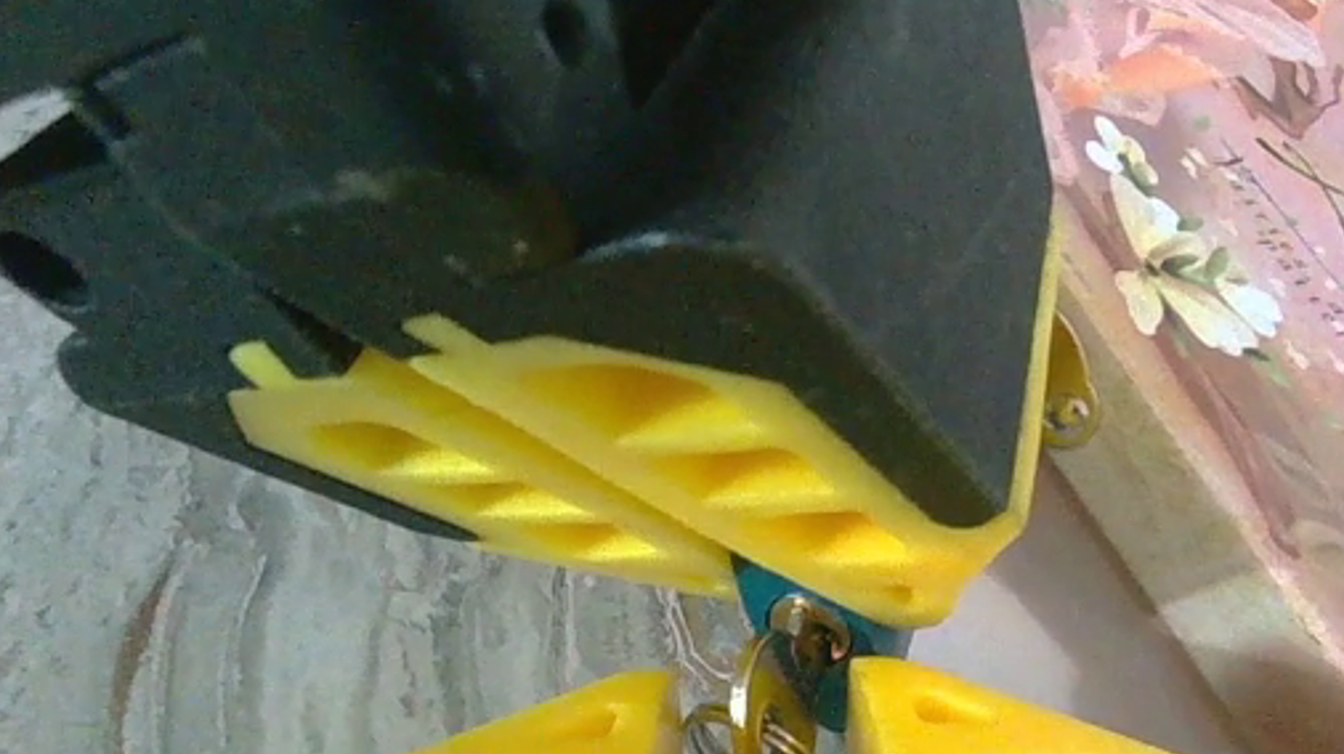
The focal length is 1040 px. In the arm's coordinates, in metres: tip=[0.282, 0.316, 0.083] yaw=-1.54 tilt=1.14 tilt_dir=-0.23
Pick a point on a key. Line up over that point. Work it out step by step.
Key: at (766, 707)
Going straight down, the gripper lands at: (767, 715)
Gap right in the image ~ -0.001 m
Gap up in the image ~ 0.000 m
Image right, in the arm's axes = (cos(yaw), sin(yaw)) = (cos(-1.54), sin(-1.54)) = (0.031, -1.000)
Image up, in the arm's axes = (-sin(yaw), cos(yaw)) = (1.000, 0.031)
Move = gap right * image right + gap up * image up = -0.001 * (0.031, -1.000) + 0.000 * (1.000, 0.031) = (0.000, 0.001) m
Goal = tip + move = (0.282, 0.316) + (0.000, 0.001) = (0.282, 0.317) m
Distance to move = sqrt(0.000**2 + 0.001**2) = 0.001 m
Lined up already (within 0.02 m)? 0.001 < 0.02, so yes
